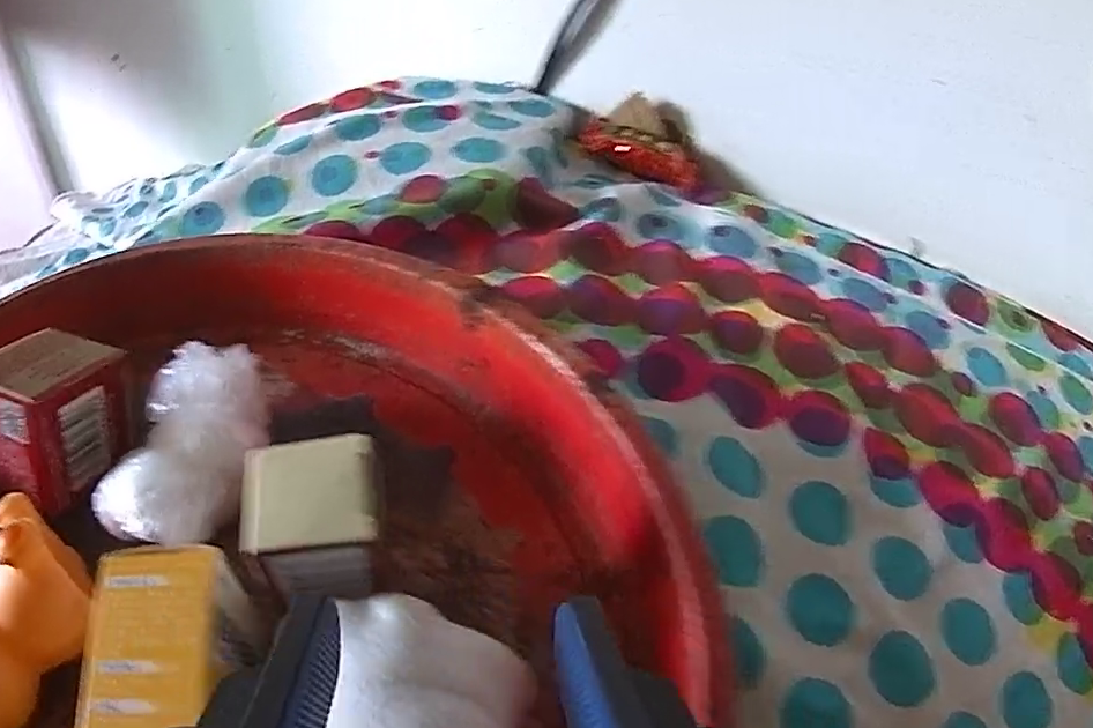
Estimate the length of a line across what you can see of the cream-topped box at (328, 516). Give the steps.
Real size: about 3.1 cm
Edges: (240, 516), (379, 516)
Size in the image = 379 - 240 = 139 px
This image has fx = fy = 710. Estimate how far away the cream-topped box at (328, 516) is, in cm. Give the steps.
Distance from the camera = focal length * real size / size in the image = 710 * 3.1 / 139 = 15.8 cm
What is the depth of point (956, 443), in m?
0.23
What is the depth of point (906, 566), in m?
0.20
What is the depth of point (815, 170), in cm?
31.3
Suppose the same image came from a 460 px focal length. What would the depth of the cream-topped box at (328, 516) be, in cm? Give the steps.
Distance from the camera = focal length * real size / size in the image = 460 * 3.1 / 139 = 10.3 cm
